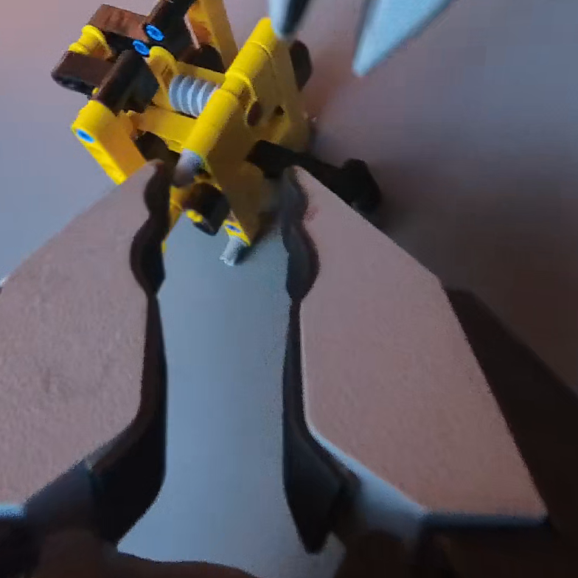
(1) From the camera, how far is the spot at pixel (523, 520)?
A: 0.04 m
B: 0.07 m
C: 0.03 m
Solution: B
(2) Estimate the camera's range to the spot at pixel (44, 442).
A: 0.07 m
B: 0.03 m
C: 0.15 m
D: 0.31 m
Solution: A
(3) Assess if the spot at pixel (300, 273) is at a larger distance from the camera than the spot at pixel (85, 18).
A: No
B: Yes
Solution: A
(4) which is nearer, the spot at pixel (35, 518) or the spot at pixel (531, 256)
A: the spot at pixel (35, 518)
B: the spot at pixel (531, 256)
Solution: A
